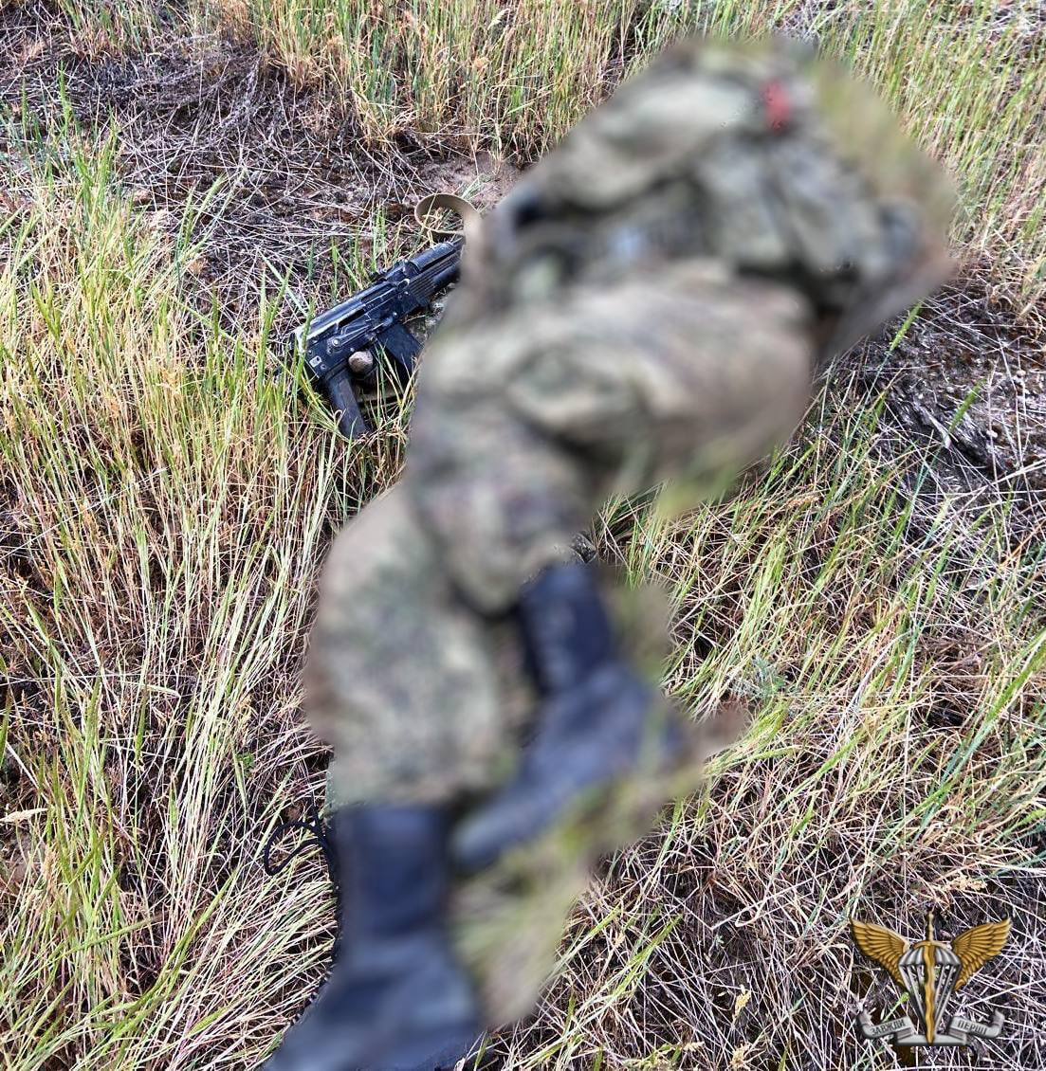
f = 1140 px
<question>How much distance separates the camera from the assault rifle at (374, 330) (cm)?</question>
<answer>Its depth is about 168 cm.</answer>
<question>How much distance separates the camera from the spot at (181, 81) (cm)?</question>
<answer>Its depth is about 225 cm.</answer>
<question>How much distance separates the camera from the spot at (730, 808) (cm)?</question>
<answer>Its depth is about 140 cm.</answer>
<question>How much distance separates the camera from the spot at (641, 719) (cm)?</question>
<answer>Its depth is about 54 cm.</answer>
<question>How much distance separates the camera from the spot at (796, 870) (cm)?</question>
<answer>Its depth is about 141 cm.</answer>
